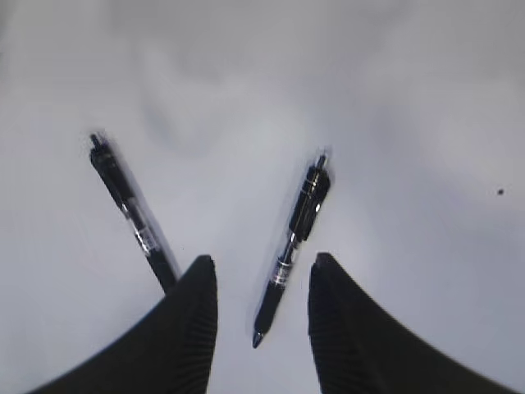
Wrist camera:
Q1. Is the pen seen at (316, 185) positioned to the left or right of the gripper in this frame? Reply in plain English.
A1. Horizontally, the pen seen at (316, 185) is offset from the gripper to the right.

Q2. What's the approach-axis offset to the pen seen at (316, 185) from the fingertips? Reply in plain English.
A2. To be level with the pen seen at (316, 185), the gripper must still advance 12.0 cm.

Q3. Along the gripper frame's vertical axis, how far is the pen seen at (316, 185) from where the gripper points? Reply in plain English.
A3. The TCP, moving up or down in gripper coordinates to center on the pen seen at (316, 185), needs to go 3.0 cm down.

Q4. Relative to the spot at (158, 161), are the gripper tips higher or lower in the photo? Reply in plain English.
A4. In the photo, the gripper tips appear lower than the spot at (158, 161).

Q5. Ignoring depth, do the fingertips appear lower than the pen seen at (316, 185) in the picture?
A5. Yes.

